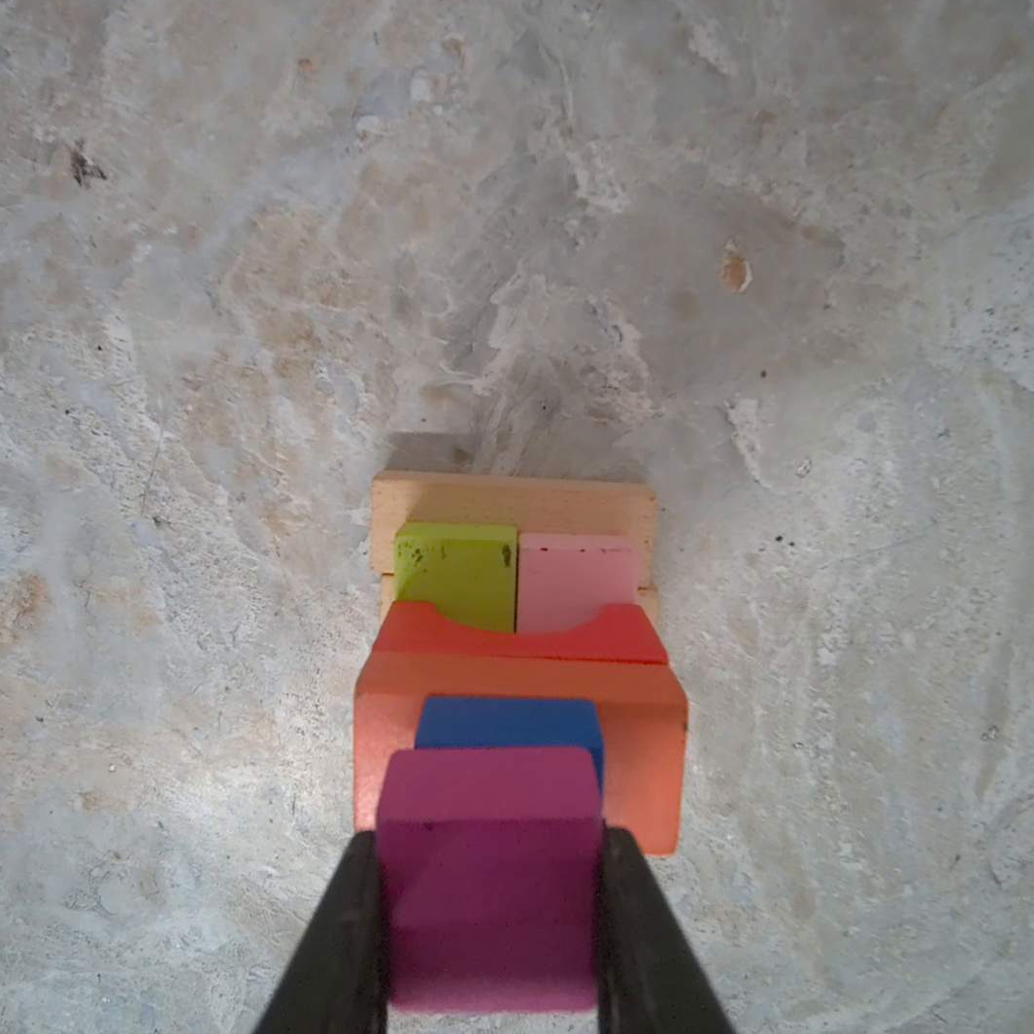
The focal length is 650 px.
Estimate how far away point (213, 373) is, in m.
0.183
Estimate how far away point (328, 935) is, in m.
0.073
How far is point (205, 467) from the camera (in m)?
0.187
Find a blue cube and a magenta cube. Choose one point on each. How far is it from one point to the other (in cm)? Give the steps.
Blue cube: pixel (511, 724), depth ~ 11.1 cm
Magenta cube: pixel (491, 886), depth ~ 8.6 cm
Gap across the image ~ 1.2 cm
Depth gap = 11.1 - 8.6 = 2.5 cm
Total distance = sqrt(gap across the image**2 + depth gap**2) = sqrt(1.2**2 + 2.5**2) = 2.8 cm
